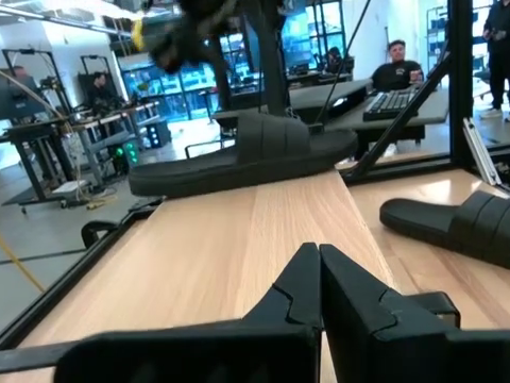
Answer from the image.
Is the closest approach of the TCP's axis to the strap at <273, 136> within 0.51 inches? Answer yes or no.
no

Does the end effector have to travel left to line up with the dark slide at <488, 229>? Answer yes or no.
no

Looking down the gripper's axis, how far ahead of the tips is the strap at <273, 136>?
11.2 inches

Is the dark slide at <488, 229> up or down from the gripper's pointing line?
down

